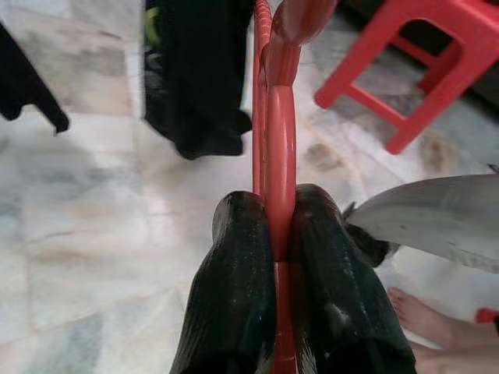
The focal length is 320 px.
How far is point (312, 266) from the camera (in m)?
0.063
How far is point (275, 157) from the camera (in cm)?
8.2
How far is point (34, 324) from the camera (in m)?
0.670
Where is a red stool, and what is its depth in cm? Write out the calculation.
Location: (451, 81)
Edges: (367, 25), (460, 94)
Size in the image = sqrt((460 - 367)**2 + (94 - 25)**2) = 116 px
Actual size ~ 31.9 cm
Distance from the camera = focal length * actual size / size in the image = 320 * 31.9 / 116 = 88.0 cm
